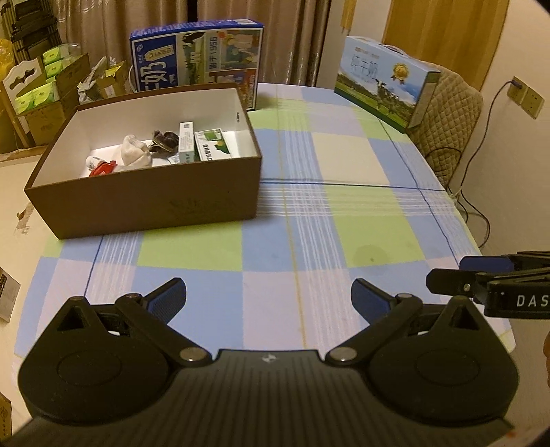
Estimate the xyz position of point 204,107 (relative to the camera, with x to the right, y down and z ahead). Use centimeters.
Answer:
(-13.2, -22.2, 46.9)

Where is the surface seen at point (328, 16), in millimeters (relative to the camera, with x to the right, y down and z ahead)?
(347, -1189, 1137)

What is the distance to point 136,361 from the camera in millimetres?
51

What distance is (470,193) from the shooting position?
836mm

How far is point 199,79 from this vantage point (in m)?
0.485

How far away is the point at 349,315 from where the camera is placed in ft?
1.002

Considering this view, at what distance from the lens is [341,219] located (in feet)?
1.344

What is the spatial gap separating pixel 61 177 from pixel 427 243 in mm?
655

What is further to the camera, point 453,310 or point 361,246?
point 361,246

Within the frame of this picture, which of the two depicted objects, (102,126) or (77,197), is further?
(102,126)

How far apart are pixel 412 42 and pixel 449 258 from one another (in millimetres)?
717

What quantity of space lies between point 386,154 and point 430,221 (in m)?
0.204

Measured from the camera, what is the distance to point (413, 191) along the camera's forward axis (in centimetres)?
47.7

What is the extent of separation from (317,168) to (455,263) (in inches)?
12.69

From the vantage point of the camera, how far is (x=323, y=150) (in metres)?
0.528

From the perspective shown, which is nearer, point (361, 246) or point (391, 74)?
point (361, 246)

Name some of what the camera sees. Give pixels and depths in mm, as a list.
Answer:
- white sock (136,153): 393 mm
- light-blue milk box (385,83): 591 mm
- blue milk carton box (196,58): 444 mm
- dark cloth (165,141): 436 mm
- padded chair (450,117): 752 mm
- brown shoebox (148,203): 314 mm

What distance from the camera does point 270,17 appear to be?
122.1cm
